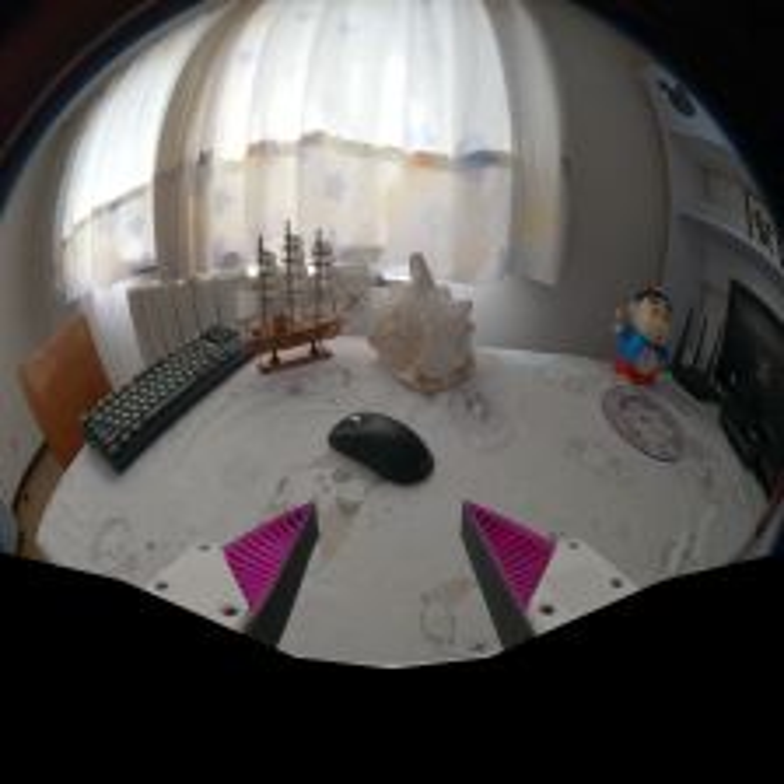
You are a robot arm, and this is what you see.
Quick check: width of the black mouse? Give it in m. A rough figure will do. Digits only. 0.06
How far is it from the black keyboard seen at (166, 393) over to the black mouse seen at (383, 446)? Give it in m. A rough figure will do. Digits only. 0.32
Which is further off, the black keyboard or the model ship? model ship
How far back from the lens is the black mouse? Give it in m. A rough figure will do. Digits only. 0.32
How long is the black mouse please? Give it in m. A rough figure will do. Digits only. 0.12
